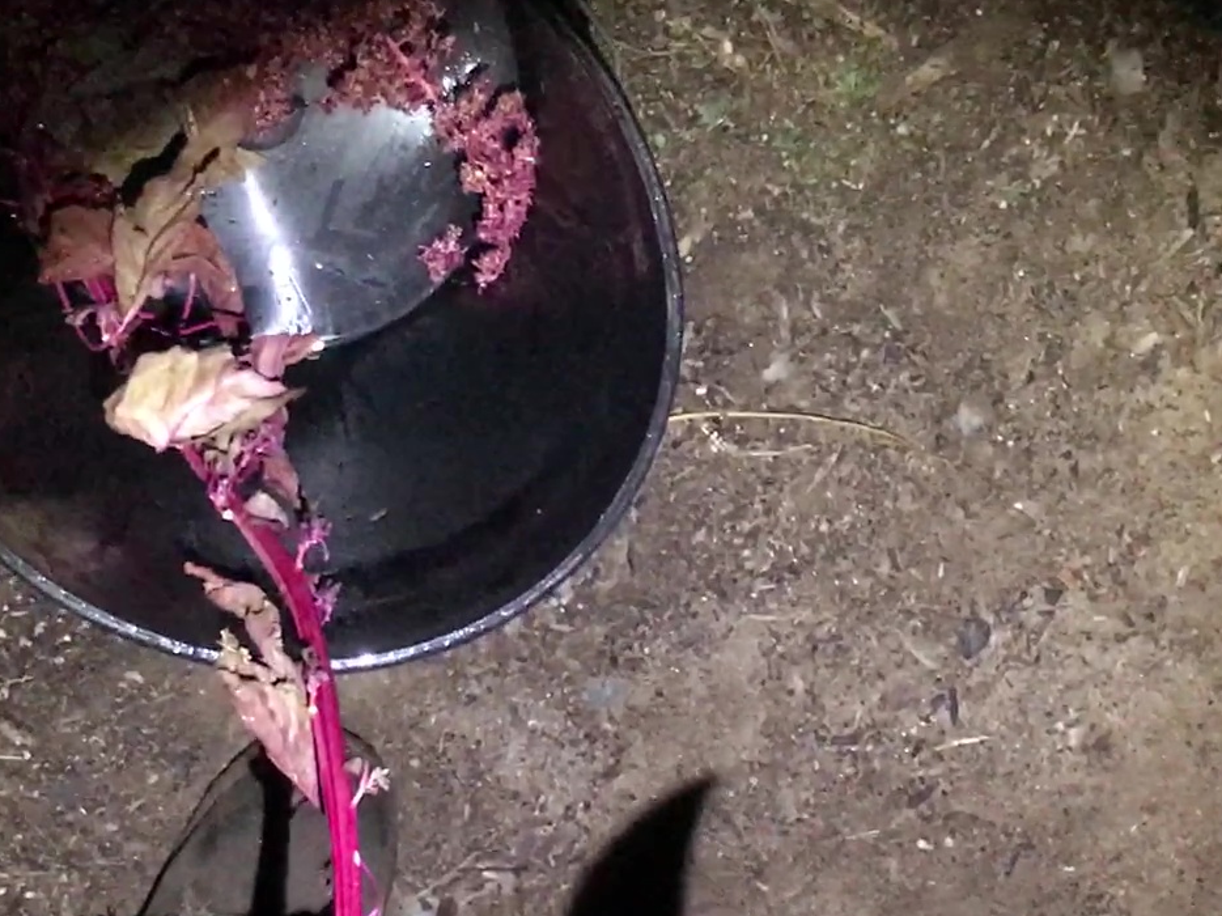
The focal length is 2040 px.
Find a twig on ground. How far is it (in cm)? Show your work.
Pixel: (798, 418)
Opposite edges: (675, 412), (921, 448)
Span in pixels = sqrt((921 - 675)**2 + (448 - 412)**2) = 249 px
True span ~ 9.9 cm
Depth = focal length * true span / span in pixels = 2040 * 9.9 / 249 = 81.1 cm
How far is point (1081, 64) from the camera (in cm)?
78.9
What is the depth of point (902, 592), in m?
0.81
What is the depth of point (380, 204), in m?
0.71
